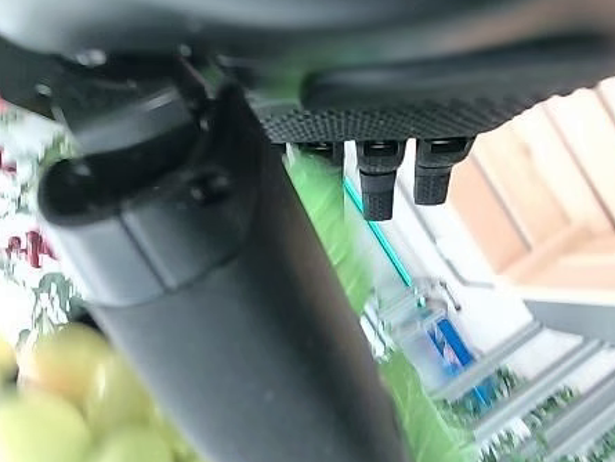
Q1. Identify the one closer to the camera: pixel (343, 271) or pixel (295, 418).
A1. Pixel (295, 418) sits closer.

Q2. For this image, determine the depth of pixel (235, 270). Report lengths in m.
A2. Around 0.062 m.

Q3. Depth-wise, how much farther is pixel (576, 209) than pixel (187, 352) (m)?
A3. Depth difference is 0.431 m.

